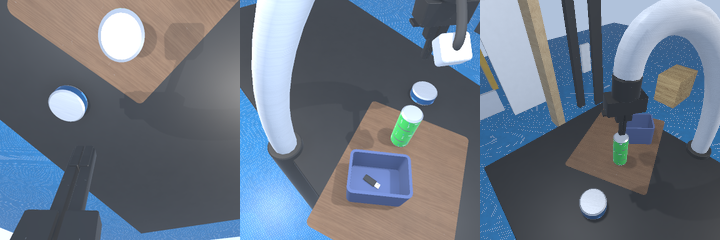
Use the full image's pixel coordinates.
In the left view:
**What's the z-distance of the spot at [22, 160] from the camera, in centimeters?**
about 189.2 centimeters

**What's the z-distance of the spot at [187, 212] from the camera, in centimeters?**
about 66.7 centimeters

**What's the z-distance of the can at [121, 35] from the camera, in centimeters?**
about 15.6 centimeters

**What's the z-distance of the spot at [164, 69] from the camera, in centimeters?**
about 30.2 centimeters

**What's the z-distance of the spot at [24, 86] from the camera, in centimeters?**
about 34.4 centimeters

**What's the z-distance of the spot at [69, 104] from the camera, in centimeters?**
about 32.5 centimeters

